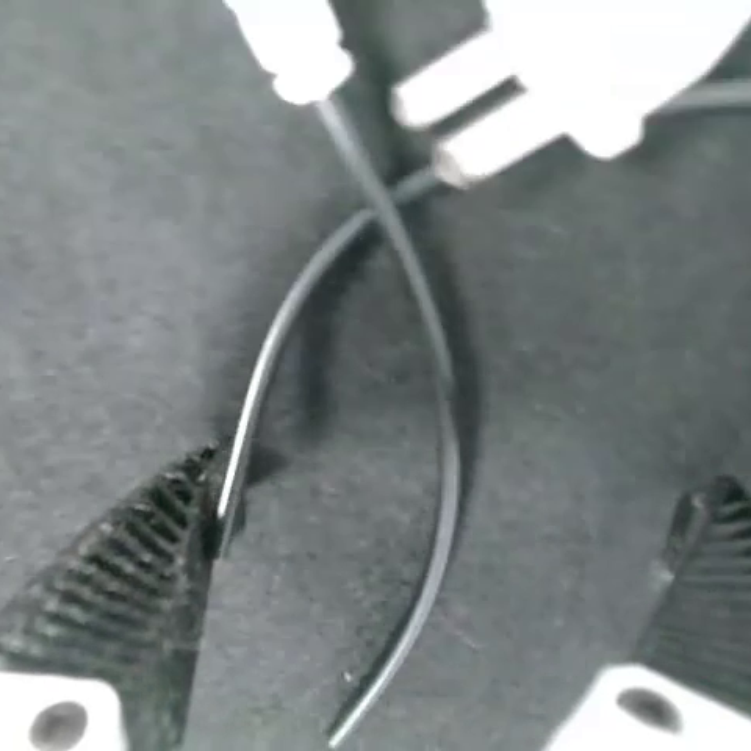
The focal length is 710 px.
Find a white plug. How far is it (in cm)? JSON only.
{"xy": [596, 63], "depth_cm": 8.2}
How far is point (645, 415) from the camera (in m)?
0.113
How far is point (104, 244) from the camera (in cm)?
10.3
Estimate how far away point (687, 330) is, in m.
0.107
